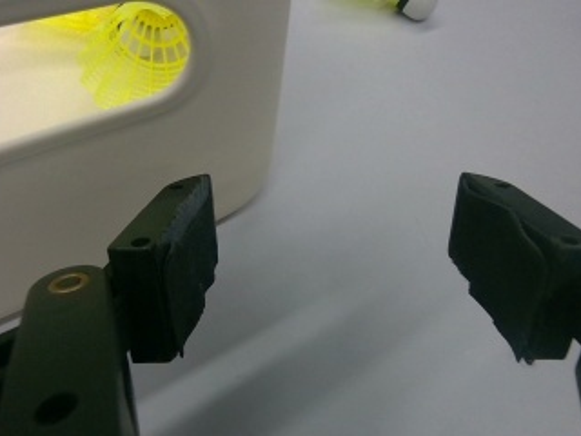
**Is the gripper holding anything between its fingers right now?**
No, there is nothing between its fingers.

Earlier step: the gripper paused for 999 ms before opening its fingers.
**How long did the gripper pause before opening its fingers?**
999 ms

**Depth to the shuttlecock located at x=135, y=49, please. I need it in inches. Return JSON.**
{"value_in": 8.8}

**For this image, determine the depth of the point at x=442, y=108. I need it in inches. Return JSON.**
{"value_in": 9.5}

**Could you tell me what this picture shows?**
Two dark gripper fingers are open above a pale surface, beside a whitish container with a cut-out opening through which bright yellow netted plastic can be seen.

